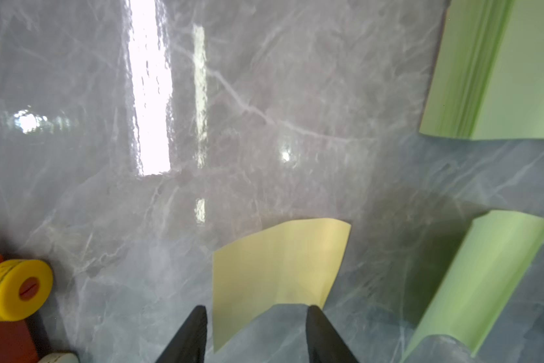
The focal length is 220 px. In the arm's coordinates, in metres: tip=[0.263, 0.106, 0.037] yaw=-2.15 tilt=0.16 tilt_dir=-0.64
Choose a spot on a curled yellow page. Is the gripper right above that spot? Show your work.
Curled yellow page: at (278, 266)
Going straight down, the gripper lands at: (257, 271)
Gap right in the picture: about 0.012 m
Gap up in the picture: about 0.003 m
Picture right, in the arm's axes = (cos(yaw), sin(yaw)) = (cos(-2.15), sin(-2.15)) = (-0.547, -0.837)
Picture up, in the arm's axes = (-sin(yaw), cos(yaw)) = (0.837, -0.547)
Move = gap right * picture right + gap up * picture up = 0.012 * (-0.547, -0.837) + 0.003 * (0.837, -0.547) = (-0.004, -0.012) m
Target = tip + move = (0.263, 0.106) + (-0.004, -0.012) = (0.259, 0.094) m
Length of the move = sqrt((-0.004)^2 + (-0.012)^2) = 0.013 m
Lined up (within 0.02 m)? 0.013 < 0.02, so yes
